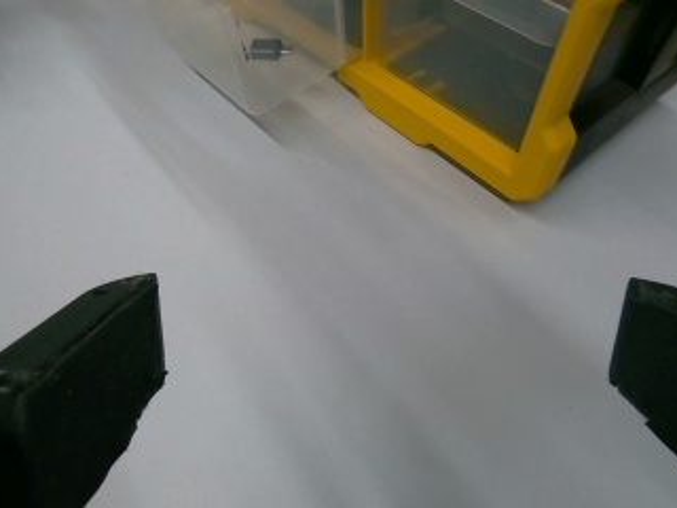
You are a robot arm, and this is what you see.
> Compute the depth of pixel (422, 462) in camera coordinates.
17.7 centimeters.
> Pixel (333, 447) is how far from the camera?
18.2 centimeters.
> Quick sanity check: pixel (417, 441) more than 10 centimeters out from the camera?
Yes.
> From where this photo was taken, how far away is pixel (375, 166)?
26.8 centimeters.
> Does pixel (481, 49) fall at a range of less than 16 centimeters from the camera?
No.
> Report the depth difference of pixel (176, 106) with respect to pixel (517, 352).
10.8 centimeters.
